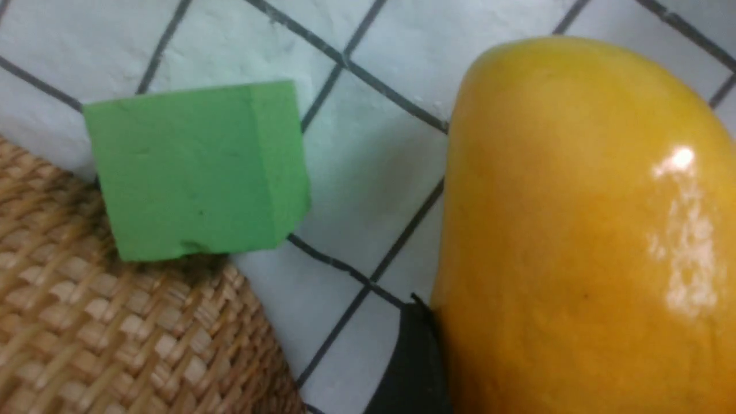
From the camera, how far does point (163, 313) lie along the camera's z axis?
0.364ft

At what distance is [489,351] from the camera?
8.4cm

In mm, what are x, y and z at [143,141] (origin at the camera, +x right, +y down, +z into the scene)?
(-43, -14, 99)

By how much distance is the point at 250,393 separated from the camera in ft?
0.408

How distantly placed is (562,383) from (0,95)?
0.149m

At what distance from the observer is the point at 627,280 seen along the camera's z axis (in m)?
0.074

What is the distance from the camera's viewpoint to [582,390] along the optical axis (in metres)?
0.076

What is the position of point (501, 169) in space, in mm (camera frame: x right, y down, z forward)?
(21, -7, 83)

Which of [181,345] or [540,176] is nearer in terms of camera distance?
[540,176]

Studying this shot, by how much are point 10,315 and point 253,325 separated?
58 millimetres

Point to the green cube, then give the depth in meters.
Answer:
(195, 173), 0.100 meters

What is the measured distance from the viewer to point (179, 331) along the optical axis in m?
0.110

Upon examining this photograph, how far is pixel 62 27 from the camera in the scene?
12.9 cm

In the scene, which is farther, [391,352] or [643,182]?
[391,352]

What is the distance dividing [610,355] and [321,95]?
87 mm

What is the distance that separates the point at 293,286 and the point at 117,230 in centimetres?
5.5

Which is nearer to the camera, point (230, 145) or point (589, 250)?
point (589, 250)

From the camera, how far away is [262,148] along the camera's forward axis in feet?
0.328
